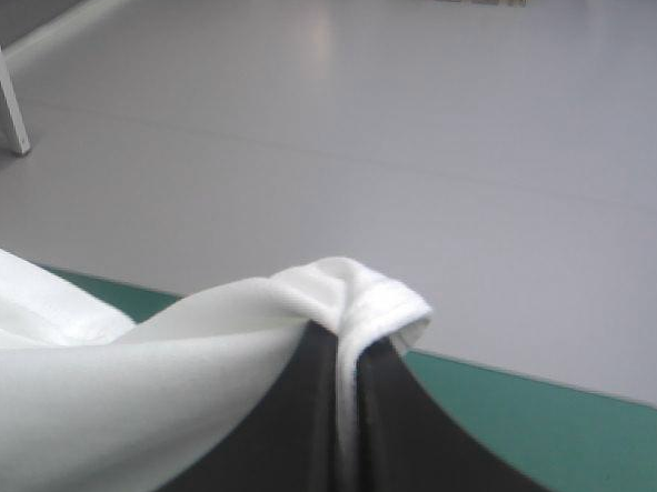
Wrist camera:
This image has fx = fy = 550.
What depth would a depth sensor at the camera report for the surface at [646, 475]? Around 0.60m.
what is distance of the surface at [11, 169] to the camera Around 2.18m.
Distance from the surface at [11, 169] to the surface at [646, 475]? Around 2.31m.
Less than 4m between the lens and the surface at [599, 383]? Yes.
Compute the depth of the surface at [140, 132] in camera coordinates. Around 2.43m.
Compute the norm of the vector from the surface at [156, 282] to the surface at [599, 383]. Around 1.33m.
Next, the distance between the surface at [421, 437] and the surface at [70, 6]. Around 4.10m.
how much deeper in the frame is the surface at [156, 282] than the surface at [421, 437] Around 1.67m.
